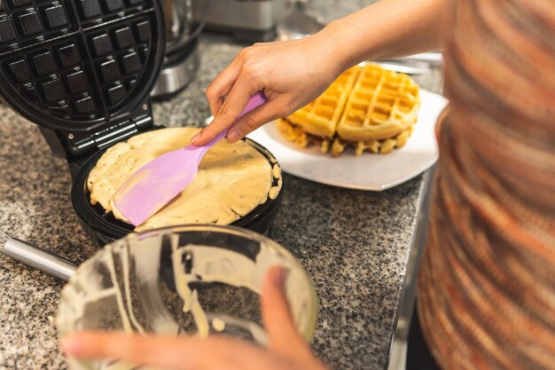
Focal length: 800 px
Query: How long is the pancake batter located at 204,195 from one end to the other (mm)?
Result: 192mm
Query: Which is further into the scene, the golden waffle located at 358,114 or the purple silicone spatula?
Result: The golden waffle
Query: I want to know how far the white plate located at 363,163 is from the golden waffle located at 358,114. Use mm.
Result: 70mm
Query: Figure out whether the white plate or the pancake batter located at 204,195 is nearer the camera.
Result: The pancake batter
